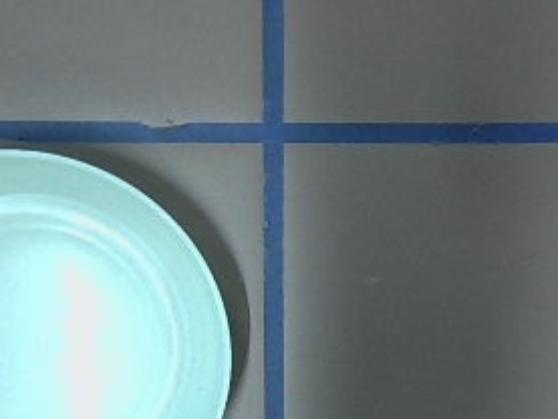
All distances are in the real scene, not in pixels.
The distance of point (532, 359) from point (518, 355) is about 8 millimeters.
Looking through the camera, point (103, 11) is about 460 millimeters away.
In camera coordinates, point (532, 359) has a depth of 470 millimeters.
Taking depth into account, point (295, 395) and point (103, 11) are 210 millimeters apart.
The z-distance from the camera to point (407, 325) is 471 millimeters.
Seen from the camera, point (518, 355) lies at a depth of 470 millimeters.
